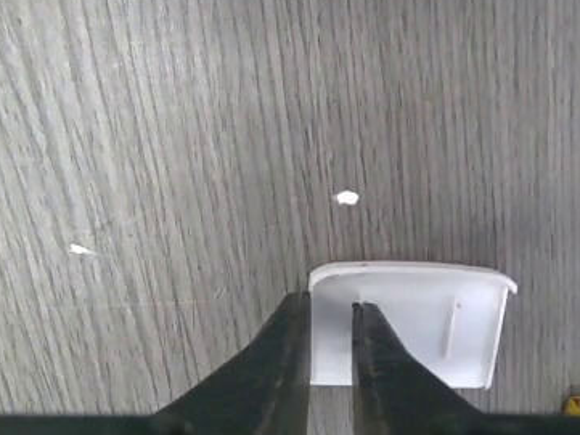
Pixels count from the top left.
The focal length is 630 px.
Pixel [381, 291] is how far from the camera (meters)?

0.150m.

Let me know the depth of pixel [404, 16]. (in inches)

5.2in.

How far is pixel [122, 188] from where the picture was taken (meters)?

0.142m.

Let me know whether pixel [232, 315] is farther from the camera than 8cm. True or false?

True.

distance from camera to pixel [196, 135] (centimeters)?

13.9cm.

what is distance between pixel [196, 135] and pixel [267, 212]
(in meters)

0.023m.

